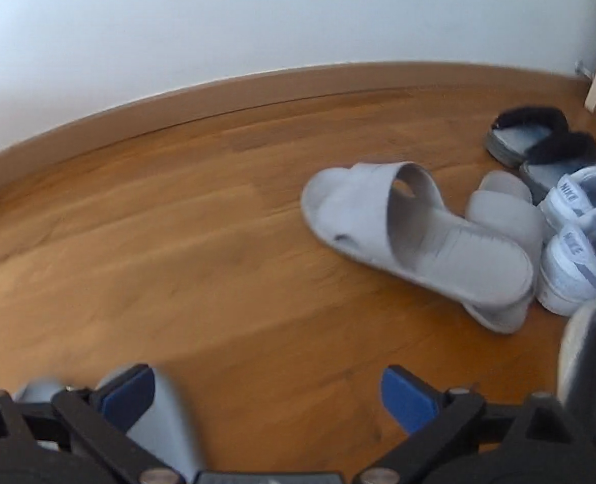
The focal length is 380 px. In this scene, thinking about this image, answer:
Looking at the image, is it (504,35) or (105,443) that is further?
(504,35)

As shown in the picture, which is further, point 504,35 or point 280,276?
point 504,35

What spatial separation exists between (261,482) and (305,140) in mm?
486

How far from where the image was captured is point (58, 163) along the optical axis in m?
0.460

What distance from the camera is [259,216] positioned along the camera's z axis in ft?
1.364

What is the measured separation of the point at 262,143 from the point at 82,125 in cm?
25.4

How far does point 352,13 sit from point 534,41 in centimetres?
51.5

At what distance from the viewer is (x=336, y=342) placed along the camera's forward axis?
34.3 cm

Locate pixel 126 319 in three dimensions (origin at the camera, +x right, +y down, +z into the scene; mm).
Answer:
(-162, 71, 327)

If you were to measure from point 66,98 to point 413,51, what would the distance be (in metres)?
0.559

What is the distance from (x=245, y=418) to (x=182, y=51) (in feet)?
1.481

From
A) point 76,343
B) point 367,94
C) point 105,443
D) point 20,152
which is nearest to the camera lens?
point 105,443

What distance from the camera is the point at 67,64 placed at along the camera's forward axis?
1.252ft

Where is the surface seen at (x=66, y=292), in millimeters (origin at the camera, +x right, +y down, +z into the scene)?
(-240, 48, 340)

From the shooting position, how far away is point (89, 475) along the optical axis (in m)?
0.052

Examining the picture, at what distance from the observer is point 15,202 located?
43.1 centimetres

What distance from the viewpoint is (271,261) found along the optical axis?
379 millimetres

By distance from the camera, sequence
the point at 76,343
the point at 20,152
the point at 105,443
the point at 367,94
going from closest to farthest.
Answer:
the point at 105,443 < the point at 76,343 < the point at 20,152 < the point at 367,94

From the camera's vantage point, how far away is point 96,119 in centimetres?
45.1

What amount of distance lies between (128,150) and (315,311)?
1.142ft

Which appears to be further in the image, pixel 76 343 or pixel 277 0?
pixel 277 0

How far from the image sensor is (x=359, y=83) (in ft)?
1.938

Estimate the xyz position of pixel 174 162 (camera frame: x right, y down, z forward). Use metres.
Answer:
(-0.159, -0.107, 0.471)
